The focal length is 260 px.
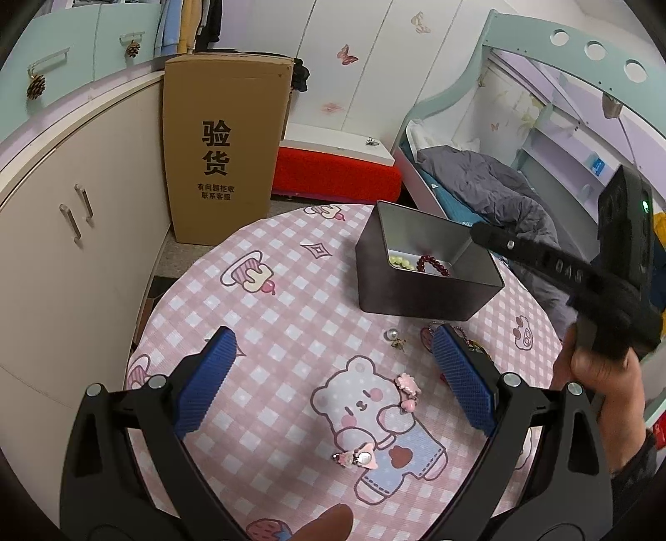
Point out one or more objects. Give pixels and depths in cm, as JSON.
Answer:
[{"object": "pink checked table", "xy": [291, 300], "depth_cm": 23.1}, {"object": "tall cardboard box", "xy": [221, 154], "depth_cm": 80.0}, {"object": "red bench", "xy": [333, 171], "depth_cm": 131.1}, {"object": "bed", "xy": [479, 187], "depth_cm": 115.2}, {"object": "grey tin", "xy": [416, 291], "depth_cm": 21.9}, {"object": "pearl earring", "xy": [391, 333], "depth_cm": 22.9}]

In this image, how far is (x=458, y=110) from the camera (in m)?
1.40

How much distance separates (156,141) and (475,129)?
192.7 cm

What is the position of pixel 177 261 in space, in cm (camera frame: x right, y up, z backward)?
(-70.6, -2.0, -99.6)

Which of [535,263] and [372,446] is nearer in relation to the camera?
[535,263]

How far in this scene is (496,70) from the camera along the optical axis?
44.99 inches

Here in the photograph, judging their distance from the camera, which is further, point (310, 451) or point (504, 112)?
point (504, 112)

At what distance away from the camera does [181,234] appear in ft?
3.38

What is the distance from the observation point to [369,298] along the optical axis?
23.1 cm

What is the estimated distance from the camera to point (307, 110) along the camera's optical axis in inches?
53.21

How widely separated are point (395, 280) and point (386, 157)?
1305 millimetres

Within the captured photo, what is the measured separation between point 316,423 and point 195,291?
0.15 meters

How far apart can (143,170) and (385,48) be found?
1365 mm

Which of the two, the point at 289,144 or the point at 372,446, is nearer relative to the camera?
the point at 372,446

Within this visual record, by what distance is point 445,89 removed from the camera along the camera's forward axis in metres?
1.29

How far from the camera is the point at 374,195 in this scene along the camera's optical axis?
4.854 ft

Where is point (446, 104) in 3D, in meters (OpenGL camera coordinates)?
(0.735, 1.007, -1.361)

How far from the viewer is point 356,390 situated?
0.19 m
